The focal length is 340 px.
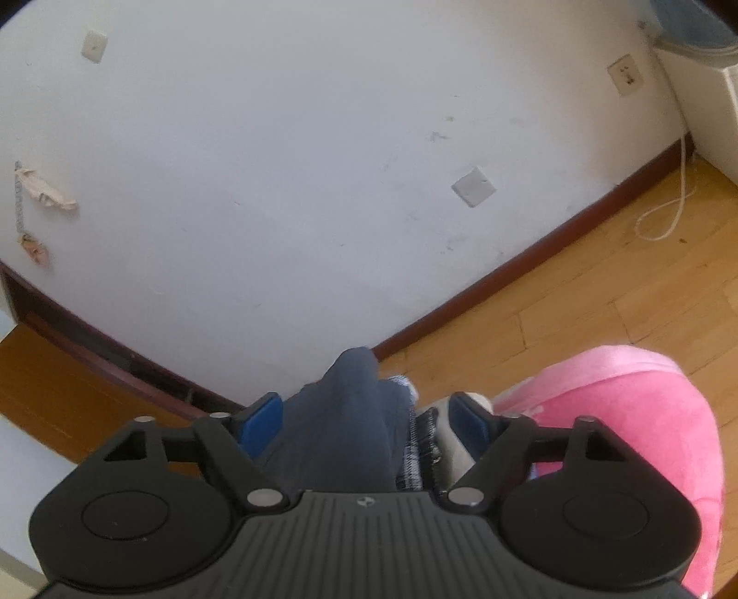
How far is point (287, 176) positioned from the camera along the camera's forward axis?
0.776 metres

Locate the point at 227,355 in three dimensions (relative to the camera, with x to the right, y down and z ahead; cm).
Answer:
(-60.3, 17.1, 141.5)

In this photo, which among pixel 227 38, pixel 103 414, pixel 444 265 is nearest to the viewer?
pixel 227 38

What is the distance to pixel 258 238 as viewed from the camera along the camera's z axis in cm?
92.9

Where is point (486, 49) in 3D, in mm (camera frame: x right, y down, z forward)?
(240, -532, 498)

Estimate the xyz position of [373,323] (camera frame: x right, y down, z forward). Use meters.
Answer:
(0.026, 0.023, 1.160)

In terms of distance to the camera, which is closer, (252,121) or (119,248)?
(252,121)

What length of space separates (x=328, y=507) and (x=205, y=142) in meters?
0.886

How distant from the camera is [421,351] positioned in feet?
3.735

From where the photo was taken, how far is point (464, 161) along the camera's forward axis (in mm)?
706

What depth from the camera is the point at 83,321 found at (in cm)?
136.7

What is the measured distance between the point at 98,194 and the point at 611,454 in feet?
4.098

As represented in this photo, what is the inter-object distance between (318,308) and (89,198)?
35.25 inches

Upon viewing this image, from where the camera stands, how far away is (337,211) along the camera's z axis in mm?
846

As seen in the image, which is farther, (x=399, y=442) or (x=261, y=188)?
(x=261, y=188)

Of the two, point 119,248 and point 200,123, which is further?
point 119,248

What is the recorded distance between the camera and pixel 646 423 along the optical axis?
0.151m

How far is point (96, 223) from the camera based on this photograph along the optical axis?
2.910 ft

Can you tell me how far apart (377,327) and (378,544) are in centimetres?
113.0

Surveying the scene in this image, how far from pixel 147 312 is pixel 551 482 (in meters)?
1.517

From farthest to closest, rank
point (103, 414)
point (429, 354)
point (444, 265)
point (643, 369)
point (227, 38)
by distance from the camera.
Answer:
point (103, 414) > point (429, 354) > point (444, 265) > point (227, 38) > point (643, 369)

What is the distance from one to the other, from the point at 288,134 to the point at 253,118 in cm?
9.2

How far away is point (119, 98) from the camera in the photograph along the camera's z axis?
579 millimetres
